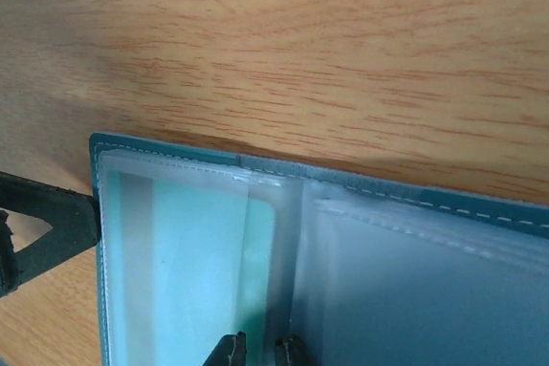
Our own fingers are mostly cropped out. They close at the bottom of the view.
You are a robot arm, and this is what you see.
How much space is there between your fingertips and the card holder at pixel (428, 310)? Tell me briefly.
4.4 cm from the fingertips.
